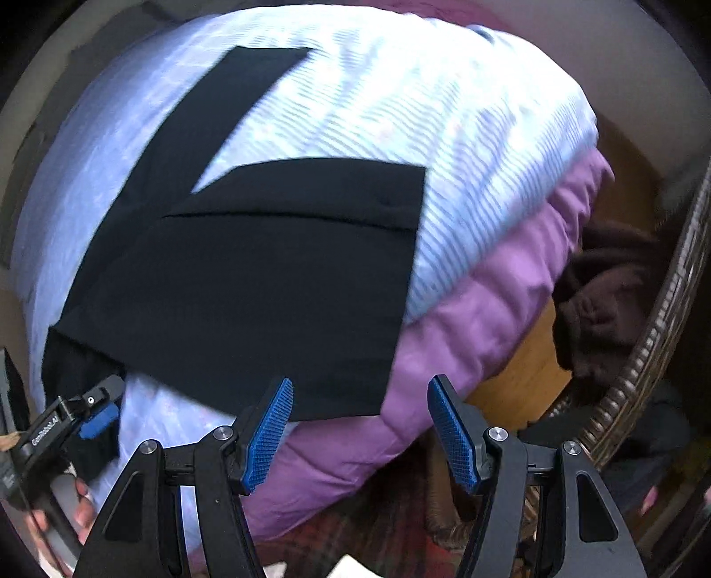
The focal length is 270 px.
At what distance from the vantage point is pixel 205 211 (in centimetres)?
20.0

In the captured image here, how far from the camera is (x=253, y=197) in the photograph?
0.611 feet

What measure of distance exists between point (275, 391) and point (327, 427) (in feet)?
0.522

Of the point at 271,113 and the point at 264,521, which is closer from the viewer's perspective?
the point at 271,113

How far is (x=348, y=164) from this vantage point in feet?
0.567

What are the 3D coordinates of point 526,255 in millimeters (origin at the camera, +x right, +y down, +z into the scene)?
(155, -44, 221)

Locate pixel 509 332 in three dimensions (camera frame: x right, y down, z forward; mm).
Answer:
(145, 29, 239)

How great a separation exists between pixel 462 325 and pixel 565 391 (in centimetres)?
19.8

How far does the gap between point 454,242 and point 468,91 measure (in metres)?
0.141

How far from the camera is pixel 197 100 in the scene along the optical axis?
246mm

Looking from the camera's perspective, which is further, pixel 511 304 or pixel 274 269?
pixel 511 304

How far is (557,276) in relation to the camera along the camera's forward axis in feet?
0.778

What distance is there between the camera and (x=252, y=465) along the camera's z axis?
0.210 feet

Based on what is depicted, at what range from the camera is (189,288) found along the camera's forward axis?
0.196 m

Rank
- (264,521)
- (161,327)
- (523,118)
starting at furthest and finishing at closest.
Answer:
(264,521) > (161,327) > (523,118)

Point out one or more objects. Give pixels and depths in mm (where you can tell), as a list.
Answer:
- light blue striped floral sheet [467, 147]: 172 mm
- dark brown garment [609, 303]
- purple quilt [467, 329]: 233 mm
- wooden floor [525, 369]

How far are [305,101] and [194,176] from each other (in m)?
0.134

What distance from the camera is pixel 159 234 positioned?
0.729 ft
